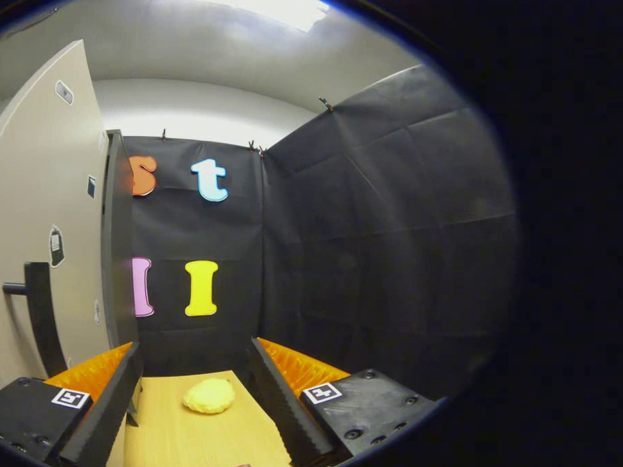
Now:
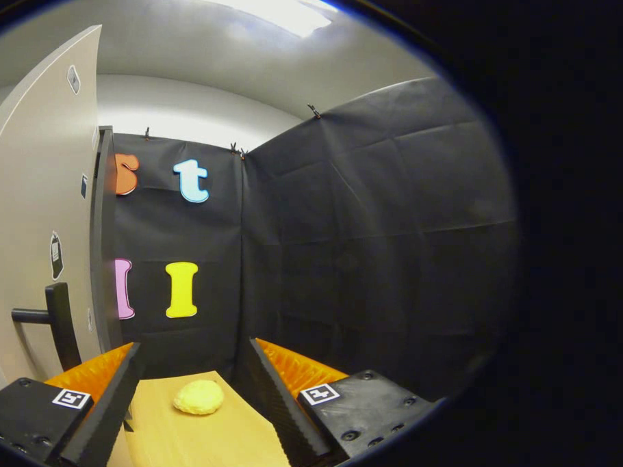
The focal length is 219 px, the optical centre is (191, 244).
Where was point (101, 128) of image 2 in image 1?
[109, 132]
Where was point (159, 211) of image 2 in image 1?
[179, 211]
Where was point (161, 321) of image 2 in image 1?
[180, 319]
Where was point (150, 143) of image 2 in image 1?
[168, 145]
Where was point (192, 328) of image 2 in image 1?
[212, 327]
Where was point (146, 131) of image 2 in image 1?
[163, 133]
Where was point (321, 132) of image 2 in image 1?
[335, 125]
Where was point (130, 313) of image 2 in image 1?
[149, 311]
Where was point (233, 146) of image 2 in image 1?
[251, 144]
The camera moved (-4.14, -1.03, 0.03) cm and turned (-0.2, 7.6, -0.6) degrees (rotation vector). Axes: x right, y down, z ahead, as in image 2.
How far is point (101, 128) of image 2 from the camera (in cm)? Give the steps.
In image 1: (109, 132)
Lens distortion: too large to triangulate
Estimated depth ~ 40.0 cm
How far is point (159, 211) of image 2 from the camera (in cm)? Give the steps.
In image 1: (179, 211)
Lens distortion: small
Without the rotation = (179, 211) rotated by (0.2, -7.6, 0.6) degrees = (150, 209)
Parallax in x = 150 - 159 = -9 px, too small to triangulate
Estimated depth ~ 101.6 cm
